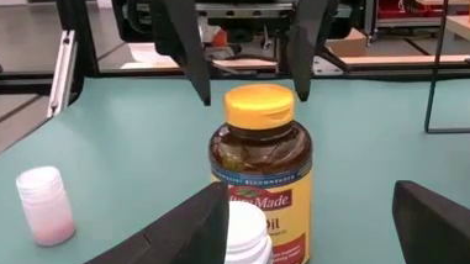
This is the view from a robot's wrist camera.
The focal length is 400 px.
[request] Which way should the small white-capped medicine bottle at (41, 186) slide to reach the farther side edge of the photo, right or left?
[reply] right
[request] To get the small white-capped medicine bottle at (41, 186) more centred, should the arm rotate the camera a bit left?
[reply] yes
